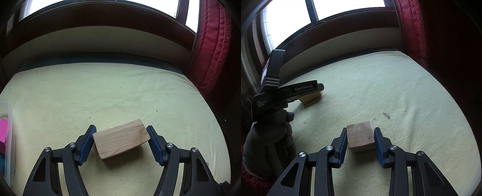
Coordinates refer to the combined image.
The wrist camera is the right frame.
The camera is separated from the point at x=372, y=70 by 29.1cm.
Judging by eye, the point at x=353, y=127 is 11.5cm from the camera.
The real-world distance between the small brown block at pixel x=359, y=136 and the point at x=372, y=70 is approximately 24.4cm.
Seen from the camera, of the point at x=414, y=104 and the small brown block at pixel x=359, y=136 the further one is the point at x=414, y=104.
Of the point at x=313, y=43 and the point at x=355, y=178, the one in front from the camera's view is the point at x=355, y=178.
Of the point at x=381, y=170 and the point at x=406, y=119, the camera is farther from the point at x=406, y=119.
The segment joining the point at x=353, y=127 and the point at x=381, y=170 has a length of 7.1cm.
